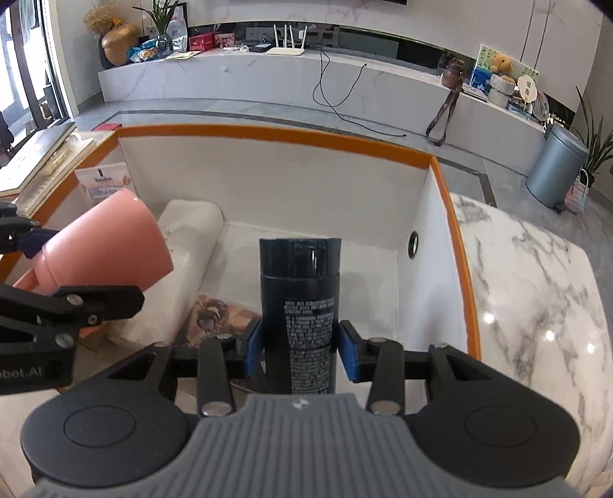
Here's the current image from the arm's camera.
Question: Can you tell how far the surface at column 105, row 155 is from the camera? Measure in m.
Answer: Depth: 0.211 meters.

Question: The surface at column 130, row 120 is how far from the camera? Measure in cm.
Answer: 142.1 centimeters or so.

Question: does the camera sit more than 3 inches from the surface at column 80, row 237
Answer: yep

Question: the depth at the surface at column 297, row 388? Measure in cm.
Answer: That's 12.4 centimeters.

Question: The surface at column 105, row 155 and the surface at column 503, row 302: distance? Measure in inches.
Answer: It comes to 16.8 inches.

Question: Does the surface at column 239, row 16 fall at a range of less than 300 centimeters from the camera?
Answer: yep

